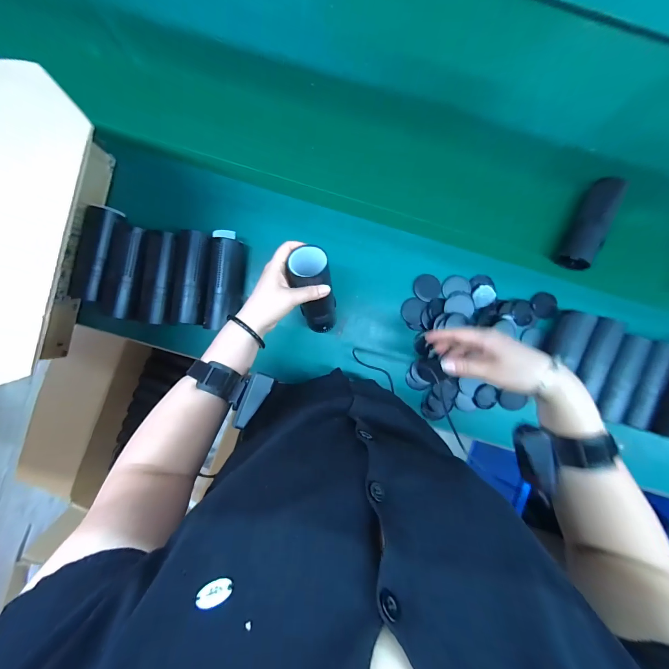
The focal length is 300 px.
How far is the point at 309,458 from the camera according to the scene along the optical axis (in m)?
0.21

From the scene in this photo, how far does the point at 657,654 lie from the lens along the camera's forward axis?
185 millimetres

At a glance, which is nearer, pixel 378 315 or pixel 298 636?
pixel 298 636

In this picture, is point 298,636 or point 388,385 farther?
point 388,385

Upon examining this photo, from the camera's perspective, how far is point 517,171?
0.71 metres

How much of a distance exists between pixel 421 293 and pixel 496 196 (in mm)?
411

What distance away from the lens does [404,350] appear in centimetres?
56.8

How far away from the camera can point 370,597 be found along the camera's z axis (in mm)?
149

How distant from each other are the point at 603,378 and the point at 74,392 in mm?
1471

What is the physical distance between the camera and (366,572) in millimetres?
157

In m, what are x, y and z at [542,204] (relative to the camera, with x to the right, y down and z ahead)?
(0.500, -0.312, 0.713)

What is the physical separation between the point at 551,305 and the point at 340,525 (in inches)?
23.47

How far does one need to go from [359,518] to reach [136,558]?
14.2 cm

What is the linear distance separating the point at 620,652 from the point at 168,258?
0.65m

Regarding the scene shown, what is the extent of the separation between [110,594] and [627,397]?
29.27 inches

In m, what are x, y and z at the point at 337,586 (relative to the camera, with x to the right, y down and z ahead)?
(0.001, 0.128, 0.151)

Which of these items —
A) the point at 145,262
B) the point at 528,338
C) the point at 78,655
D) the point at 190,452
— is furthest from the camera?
the point at 528,338

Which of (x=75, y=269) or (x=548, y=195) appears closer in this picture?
(x=75, y=269)

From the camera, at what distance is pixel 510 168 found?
28.19 inches

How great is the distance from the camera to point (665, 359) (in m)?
0.53

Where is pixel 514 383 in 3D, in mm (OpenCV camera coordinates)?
(196, 53, 323)

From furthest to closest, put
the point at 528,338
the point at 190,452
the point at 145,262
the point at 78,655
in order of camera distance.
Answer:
the point at 528,338, the point at 145,262, the point at 190,452, the point at 78,655

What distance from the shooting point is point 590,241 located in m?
0.53
